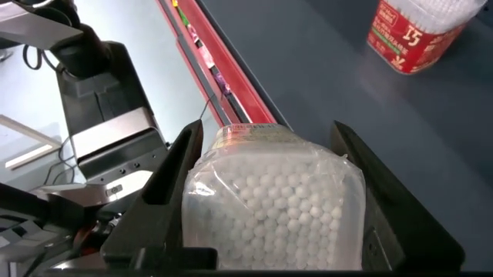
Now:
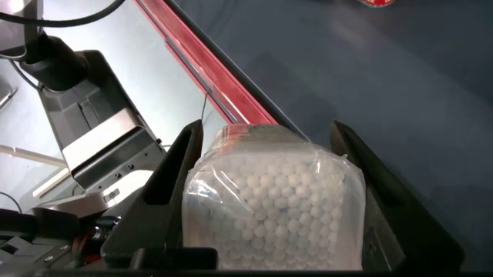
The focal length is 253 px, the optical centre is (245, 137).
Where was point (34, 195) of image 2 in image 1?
[6, 166]
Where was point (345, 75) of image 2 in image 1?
[365, 129]
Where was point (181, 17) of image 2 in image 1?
[220, 39]
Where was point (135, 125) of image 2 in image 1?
[148, 125]
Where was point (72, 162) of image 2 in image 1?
[80, 151]
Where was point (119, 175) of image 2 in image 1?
[124, 171]
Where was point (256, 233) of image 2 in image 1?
moved
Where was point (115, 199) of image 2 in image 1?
[117, 195]
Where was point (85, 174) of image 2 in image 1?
[90, 164]
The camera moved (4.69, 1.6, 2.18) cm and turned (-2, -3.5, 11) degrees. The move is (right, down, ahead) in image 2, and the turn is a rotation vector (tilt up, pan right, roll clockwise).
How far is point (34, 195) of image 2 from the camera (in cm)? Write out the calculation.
Match in image 1: (6, 166)
Lens distortion: small
Without the rotation = (6, 166) rotated by (2, 3.5, -11) degrees = (43, 197)
Disparity in x = 43 − 34 = 9 px, too small to triangulate
Depth ≈ 159.3 cm
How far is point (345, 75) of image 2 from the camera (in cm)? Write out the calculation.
Match in image 1: (365, 129)
Lens distortion: small
Without the rotation = (365, 129) rotated by (2, 3.5, -11) degrees = (380, 95)
Disparity in x = 380 − 345 = 35 px
Pixels from centre = 380 − 245 = 135 px
Depth = (focal length × move right − pixels from centre × move ahead) ÷ disparity = (253 × 4.69 − 135 × 2.18) ÷ 35 = (1186.57 − 294.3) ÷ 35 = 892.27 ÷ 35 = 25.5 cm
